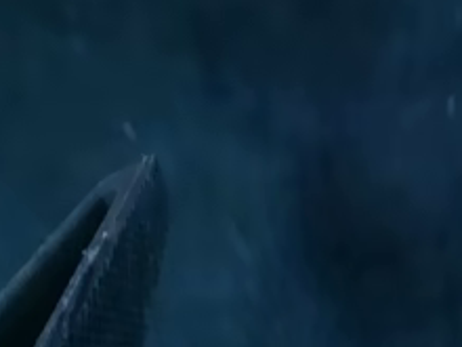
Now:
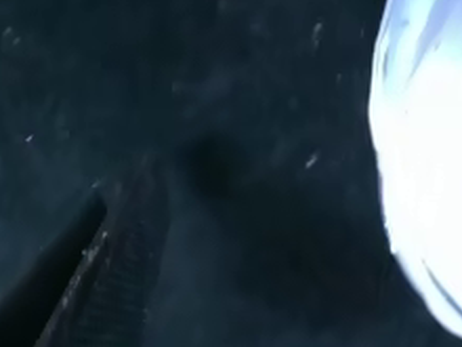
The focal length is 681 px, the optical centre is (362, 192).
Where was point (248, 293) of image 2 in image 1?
[397, 210]
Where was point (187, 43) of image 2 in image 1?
[377, 21]
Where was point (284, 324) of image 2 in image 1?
[420, 239]
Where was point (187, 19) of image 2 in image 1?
[379, 6]
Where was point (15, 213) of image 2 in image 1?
[252, 140]
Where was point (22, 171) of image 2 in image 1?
[261, 109]
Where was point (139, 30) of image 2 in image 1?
[349, 12]
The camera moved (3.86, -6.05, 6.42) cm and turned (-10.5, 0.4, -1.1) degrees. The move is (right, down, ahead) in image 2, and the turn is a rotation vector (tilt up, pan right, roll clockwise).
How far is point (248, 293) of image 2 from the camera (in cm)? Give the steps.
Same point in image 1: (397, 210)
Lens distortion: small
Without the rotation = (397, 210) rotated by (10.5, -0.4, 1.1) degrees = (393, 85)
Parallax in y = 85 - 293 = -208 px
Pixels from centre = 85 - 192 = -107 px
Depth = (focal length · move down - pixels from centre · move ahead) / parallax = (681 · (-6.05) - (-107) · 6.42) / (-208) = (-4120.05 - (-686.94)) / (-208) = -3433.11 / (-208) = 16.5 cm
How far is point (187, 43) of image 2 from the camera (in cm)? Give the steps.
Same point in image 1: (377, 21)
Lens distortion: small
Without the rotation = (377, 21) rotated by (10.5, -0.4, 1.1) degrees = (378, -119)
Parallax in x = 378 - 187 = 191 px
Pixels from centre = 378 - 362 = 16 px
Depth = (focal length · move right - pixels from centre · move ahead) / parallax = (681 · 3.86 - 16 · 6.42) / 191 = (2628.66 - 102.72) / 191 = 2525.94 / 191 = 13.2 cm
